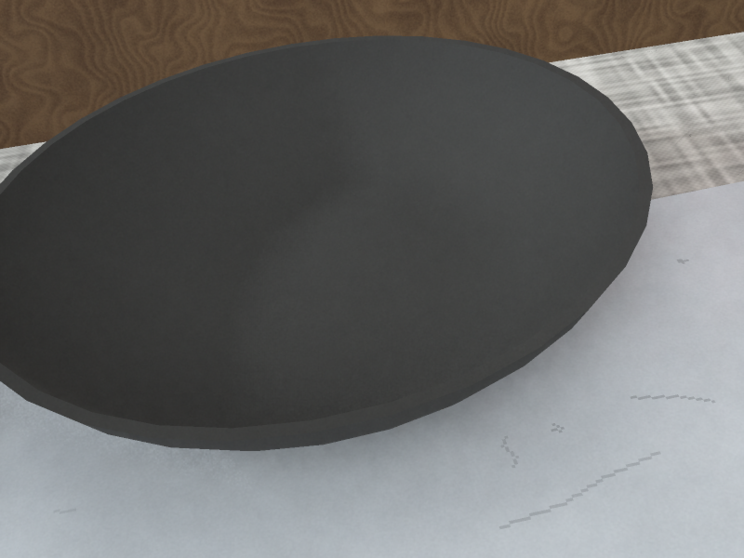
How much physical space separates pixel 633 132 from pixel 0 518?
0.175 metres

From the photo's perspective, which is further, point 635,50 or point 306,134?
point 635,50

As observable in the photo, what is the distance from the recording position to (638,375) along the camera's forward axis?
0.198 meters

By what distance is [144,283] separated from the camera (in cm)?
24.2

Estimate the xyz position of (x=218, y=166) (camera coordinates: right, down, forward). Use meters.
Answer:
(-0.050, -0.037, 0.275)

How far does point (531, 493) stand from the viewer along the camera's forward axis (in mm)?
177

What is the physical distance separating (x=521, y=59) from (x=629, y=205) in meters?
0.078

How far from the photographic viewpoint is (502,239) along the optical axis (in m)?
0.235

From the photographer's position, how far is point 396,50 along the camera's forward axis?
0.277m

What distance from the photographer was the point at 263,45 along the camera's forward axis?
616mm

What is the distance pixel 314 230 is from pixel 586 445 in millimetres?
107

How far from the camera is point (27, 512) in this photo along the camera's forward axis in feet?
0.624

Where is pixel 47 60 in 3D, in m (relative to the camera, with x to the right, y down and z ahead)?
(-0.233, -0.157, 0.611)

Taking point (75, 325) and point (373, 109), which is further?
point (373, 109)

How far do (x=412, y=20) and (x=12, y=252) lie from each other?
447mm

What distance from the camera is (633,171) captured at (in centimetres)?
20.2

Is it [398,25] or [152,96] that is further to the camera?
[398,25]

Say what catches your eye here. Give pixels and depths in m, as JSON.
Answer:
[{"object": "bowl", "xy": [312, 241], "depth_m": 0.250}]
